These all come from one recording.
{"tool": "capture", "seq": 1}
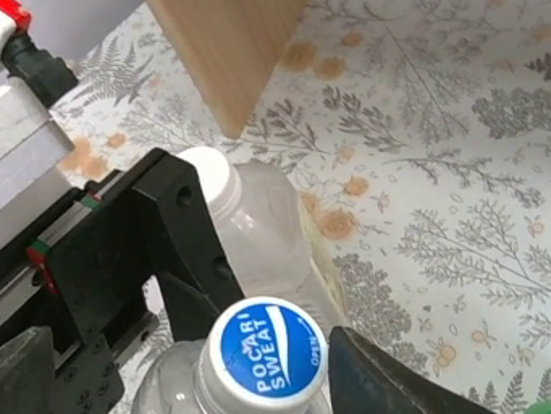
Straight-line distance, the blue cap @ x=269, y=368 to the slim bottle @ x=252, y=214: 0.189 m.
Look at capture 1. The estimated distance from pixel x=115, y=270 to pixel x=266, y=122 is 0.431 m.
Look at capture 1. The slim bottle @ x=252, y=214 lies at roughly 0.339 m from the camera.
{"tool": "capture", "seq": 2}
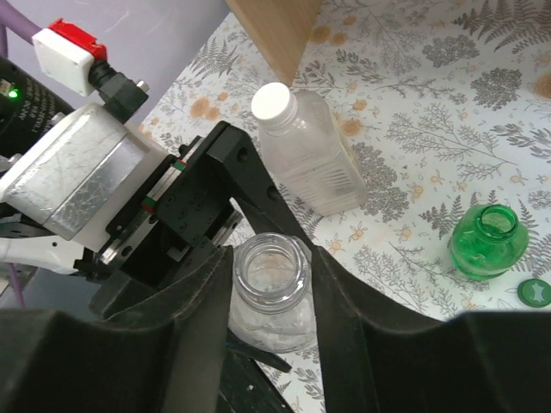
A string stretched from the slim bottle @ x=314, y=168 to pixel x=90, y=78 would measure 0.253 m.
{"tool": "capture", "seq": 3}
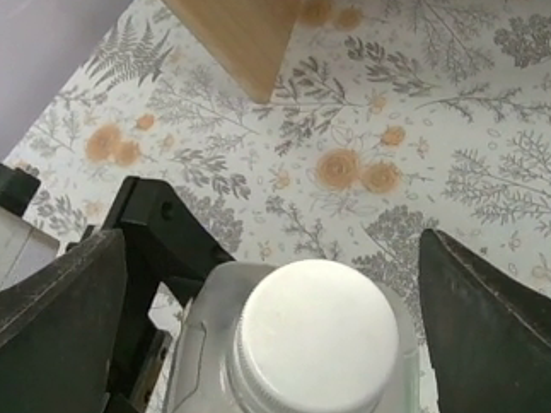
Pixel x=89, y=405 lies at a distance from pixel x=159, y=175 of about 0.556 m.
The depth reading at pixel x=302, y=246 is 0.566 m.
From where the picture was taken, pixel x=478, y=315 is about 0.105 m away.
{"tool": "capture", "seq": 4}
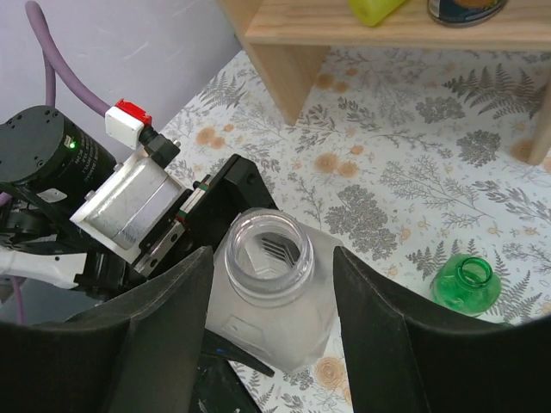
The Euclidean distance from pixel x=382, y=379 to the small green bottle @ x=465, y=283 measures 0.271 m.
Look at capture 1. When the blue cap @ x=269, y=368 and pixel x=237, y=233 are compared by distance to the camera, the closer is the blue cap @ x=269, y=368.
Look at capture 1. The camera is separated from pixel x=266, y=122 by 0.635 m.
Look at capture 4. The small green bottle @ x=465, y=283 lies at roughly 0.305 m from the camera.
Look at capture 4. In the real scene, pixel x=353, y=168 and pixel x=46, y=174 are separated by 0.450 m, point to point.
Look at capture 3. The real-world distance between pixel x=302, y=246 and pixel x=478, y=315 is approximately 0.462 m.
